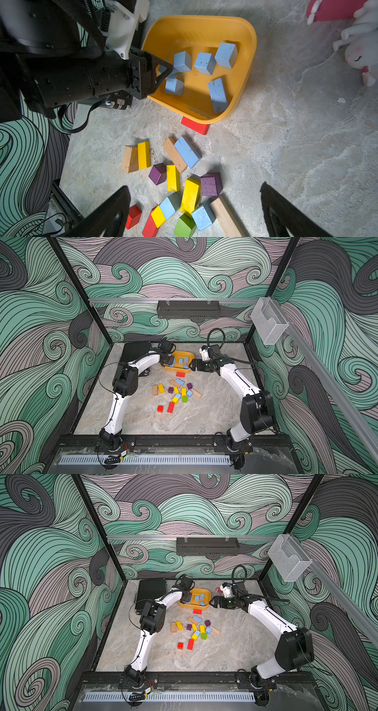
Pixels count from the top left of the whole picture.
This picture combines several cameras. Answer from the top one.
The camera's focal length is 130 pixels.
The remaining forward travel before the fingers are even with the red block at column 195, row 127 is 17.5 cm.
